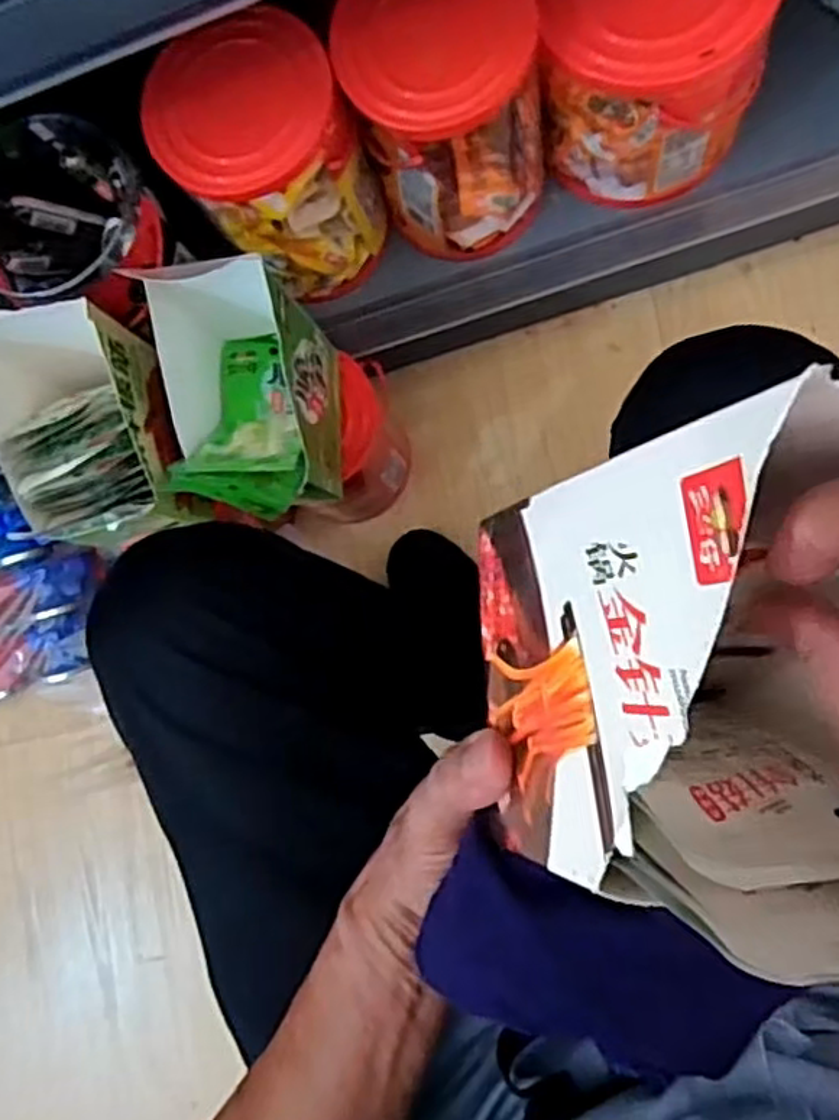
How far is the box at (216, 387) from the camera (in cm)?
62.4
